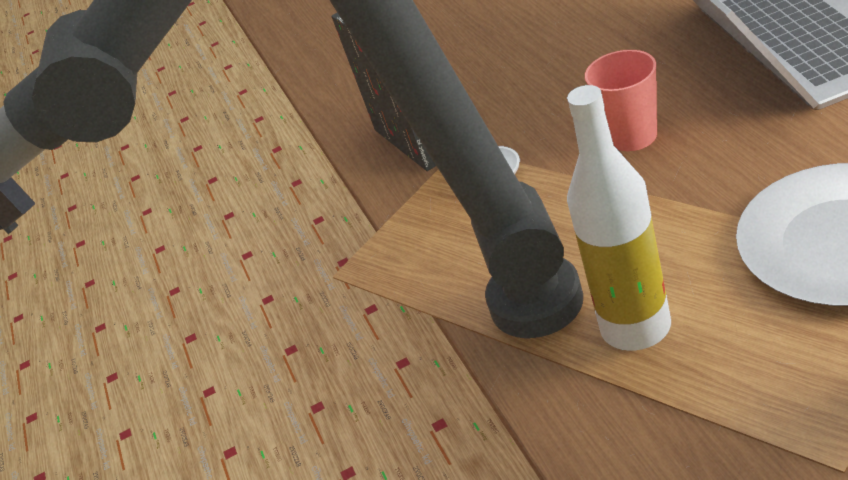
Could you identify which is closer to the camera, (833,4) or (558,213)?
(558,213)

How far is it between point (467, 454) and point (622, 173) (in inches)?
48.72

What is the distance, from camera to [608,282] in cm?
105.0

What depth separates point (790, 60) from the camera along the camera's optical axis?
1.390 meters

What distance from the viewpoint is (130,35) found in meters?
0.866

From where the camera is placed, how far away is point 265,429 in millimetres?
2325

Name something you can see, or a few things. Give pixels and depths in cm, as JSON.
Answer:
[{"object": "bottle", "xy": [615, 233], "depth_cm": 100.4}]

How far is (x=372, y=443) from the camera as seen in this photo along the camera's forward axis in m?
2.208

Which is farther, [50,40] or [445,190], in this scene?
[445,190]

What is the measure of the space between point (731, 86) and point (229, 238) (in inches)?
70.05

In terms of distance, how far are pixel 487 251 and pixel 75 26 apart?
1.494ft

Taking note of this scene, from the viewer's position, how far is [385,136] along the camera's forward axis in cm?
153.8

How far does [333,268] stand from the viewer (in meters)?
2.676

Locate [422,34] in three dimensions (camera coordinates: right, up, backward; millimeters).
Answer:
(-1, 184, -947)

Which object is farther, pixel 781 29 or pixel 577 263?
pixel 781 29

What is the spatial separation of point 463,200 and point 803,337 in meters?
0.367

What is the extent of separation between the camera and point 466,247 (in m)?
1.308

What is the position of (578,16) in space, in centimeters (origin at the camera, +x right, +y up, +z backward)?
(24.1, 34.9, -165.0)
